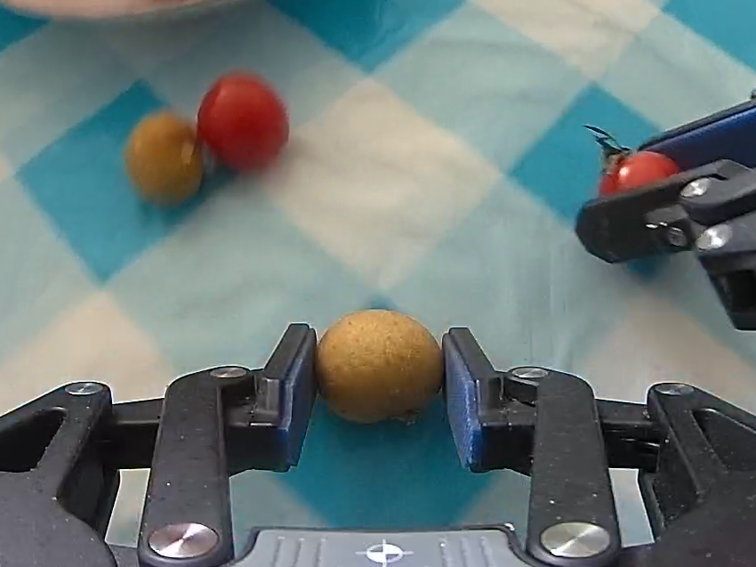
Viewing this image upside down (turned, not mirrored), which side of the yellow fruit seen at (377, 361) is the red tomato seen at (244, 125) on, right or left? right
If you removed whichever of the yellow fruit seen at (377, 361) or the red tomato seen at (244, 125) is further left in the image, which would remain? the yellow fruit
